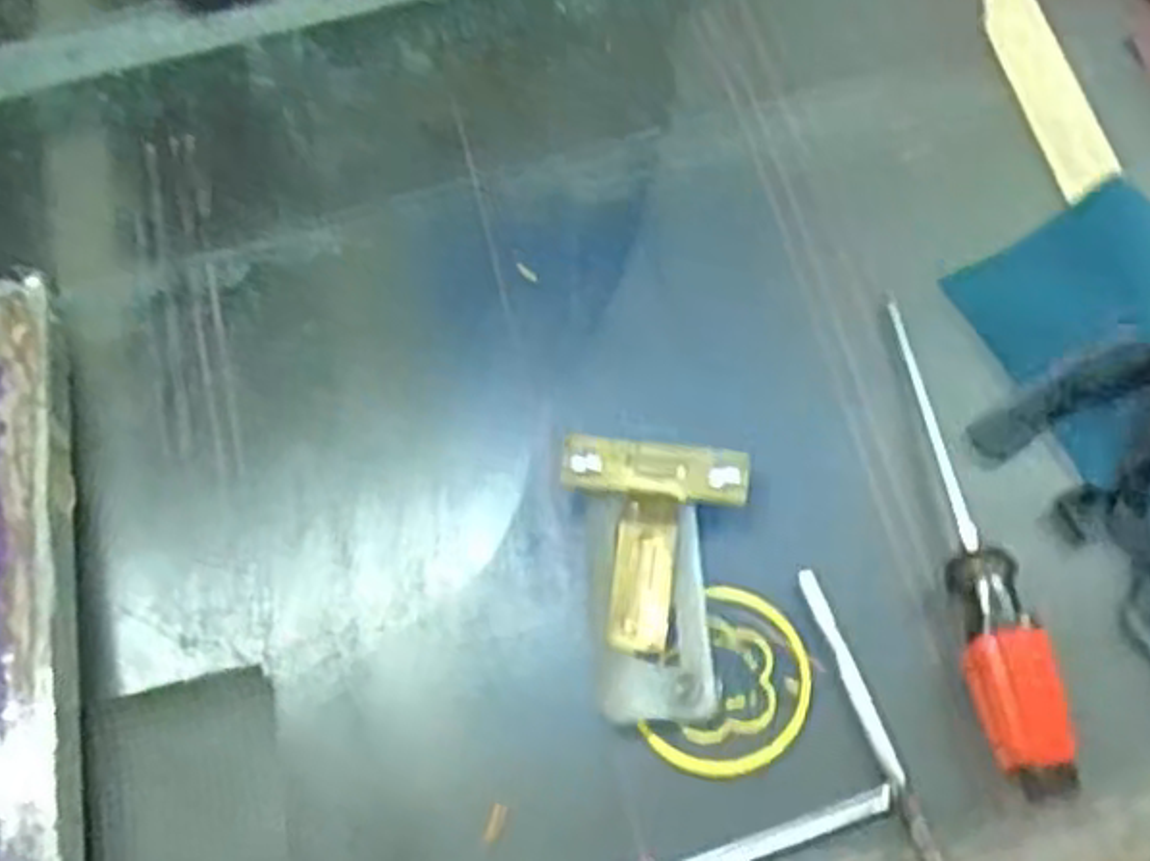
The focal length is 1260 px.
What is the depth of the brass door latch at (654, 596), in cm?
55.4
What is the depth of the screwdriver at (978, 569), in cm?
54.7
